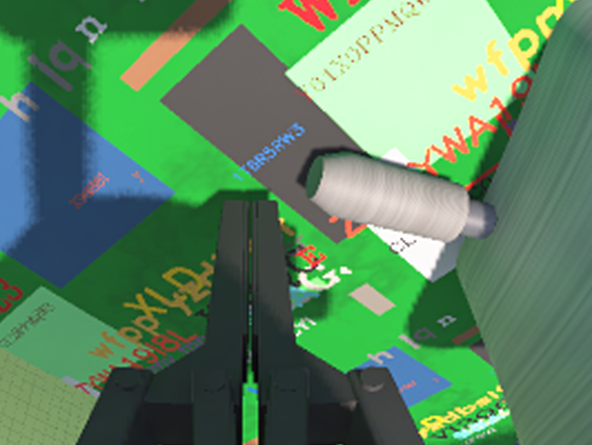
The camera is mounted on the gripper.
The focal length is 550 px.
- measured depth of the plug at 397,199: 133 millimetres.
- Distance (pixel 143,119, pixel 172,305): 71 millimetres.
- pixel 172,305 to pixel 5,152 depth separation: 45 millimetres.
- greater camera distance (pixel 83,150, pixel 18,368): Pixel 18,368.
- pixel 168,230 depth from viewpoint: 154 millimetres.
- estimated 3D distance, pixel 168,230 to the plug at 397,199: 65 millimetres.
